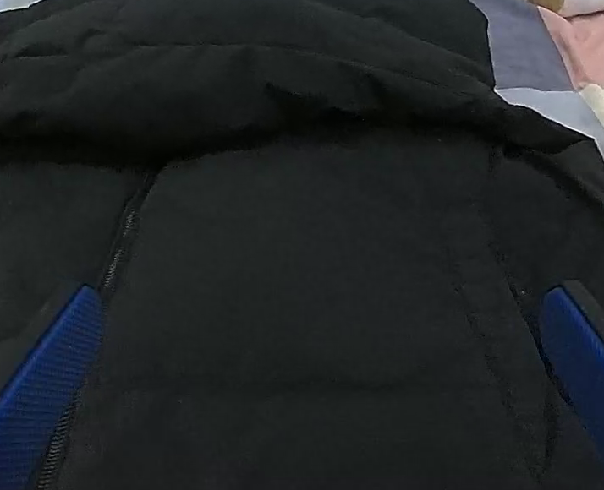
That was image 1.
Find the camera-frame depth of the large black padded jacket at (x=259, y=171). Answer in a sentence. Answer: Relative to the camera, the large black padded jacket at (x=259, y=171) sits at a depth of 306 millimeters.
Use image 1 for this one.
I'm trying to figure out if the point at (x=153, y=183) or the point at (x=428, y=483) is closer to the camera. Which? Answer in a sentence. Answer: Of the point at (x=428, y=483) and the point at (x=153, y=183), the one nearer the lens is the point at (x=428, y=483).
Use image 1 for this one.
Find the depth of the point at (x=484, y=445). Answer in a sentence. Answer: From where the picture was taken, the point at (x=484, y=445) is about 186 millimeters away.
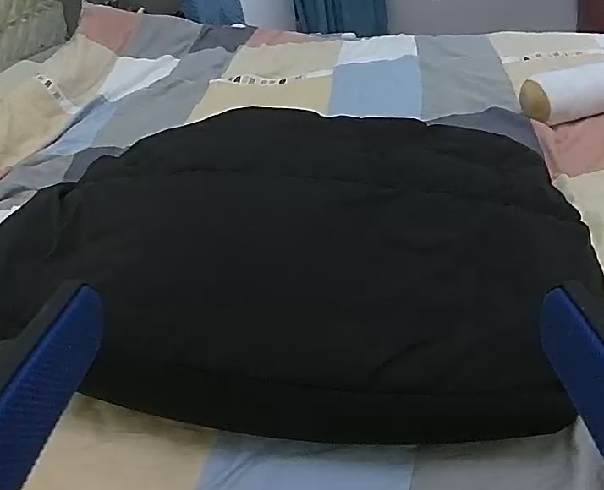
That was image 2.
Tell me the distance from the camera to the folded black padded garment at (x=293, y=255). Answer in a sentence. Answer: The estimated depth of the folded black padded garment at (x=293, y=255) from the camera is 367 millimeters.
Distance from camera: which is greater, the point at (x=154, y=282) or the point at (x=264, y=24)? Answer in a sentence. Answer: In this photo, of the point at (x=154, y=282) and the point at (x=264, y=24), the more distant one is the point at (x=264, y=24).
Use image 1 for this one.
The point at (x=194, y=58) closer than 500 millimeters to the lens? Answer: Yes.
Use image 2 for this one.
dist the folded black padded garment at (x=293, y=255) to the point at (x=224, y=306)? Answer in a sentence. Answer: The segment joining the folded black padded garment at (x=293, y=255) and the point at (x=224, y=306) has a length of 60 millimeters.
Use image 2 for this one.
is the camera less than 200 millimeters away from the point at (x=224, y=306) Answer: No.
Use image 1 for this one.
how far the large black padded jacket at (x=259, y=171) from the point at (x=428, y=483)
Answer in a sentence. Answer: The large black padded jacket at (x=259, y=171) and the point at (x=428, y=483) sit about 199 millimeters from each other.
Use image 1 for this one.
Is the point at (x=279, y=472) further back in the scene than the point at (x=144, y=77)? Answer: No.
